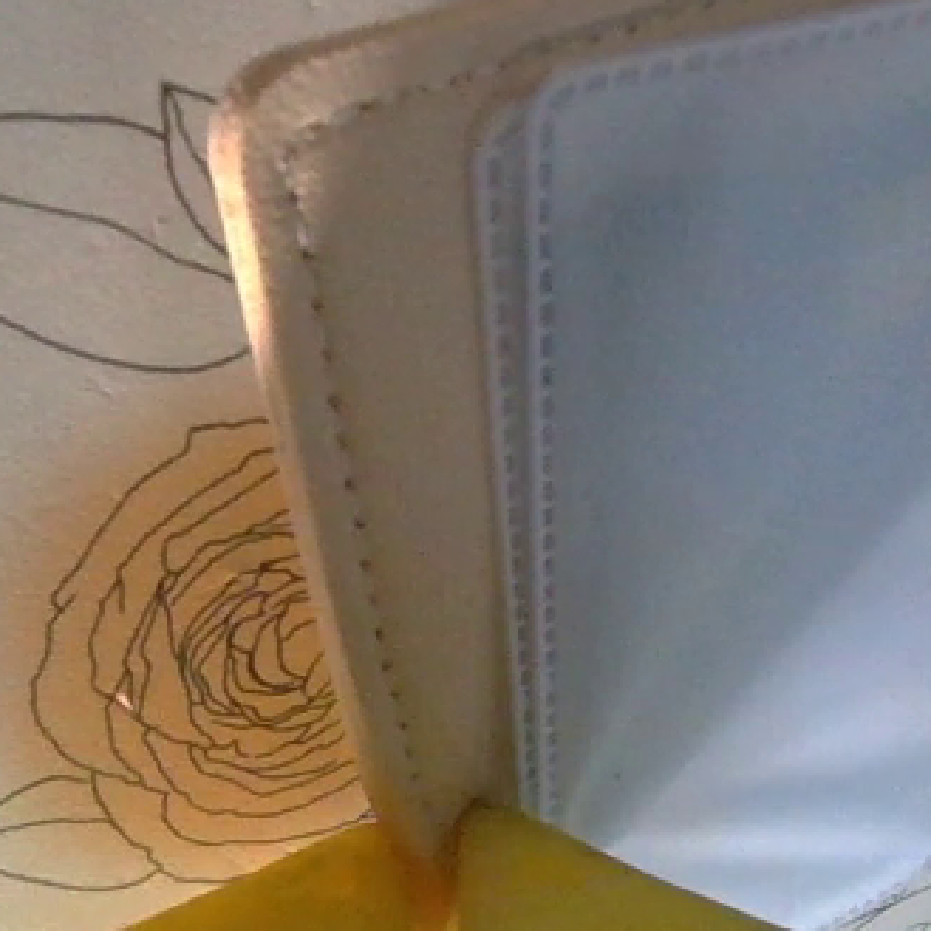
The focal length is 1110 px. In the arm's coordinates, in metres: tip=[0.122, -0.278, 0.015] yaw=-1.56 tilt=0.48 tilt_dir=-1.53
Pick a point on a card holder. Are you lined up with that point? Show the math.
Card holder: at (898, 360)
Where the gripper would land: (419, 849)
Offset right in the picture ≈ 0.037 m
Offset up in the picture ≈ 0.042 m
Picture right, in the arm's axes = (cos(yaw), sin(yaw)) = (cos(-1.56), sin(-1.56)) = (0.011, -1.000)
Picture up, in the arm's axes = (-sin(yaw), cos(yaw)) = (1.000, 0.011)
Move = offset right · picture right + offset up · picture up = 0.037 · (0.011, -1.000) + 0.042 · (1.000, 0.011) = (0.042, -0.037) m
New position = tip + move = (0.122, -0.278) + (0.042, -0.037) = (0.164, -0.315) m
Distance to move = √(0.042² + (-0.037)²) = 0.056 m
Lined up (within 0.02 m)? 0.056 ≥ 0.02, so no
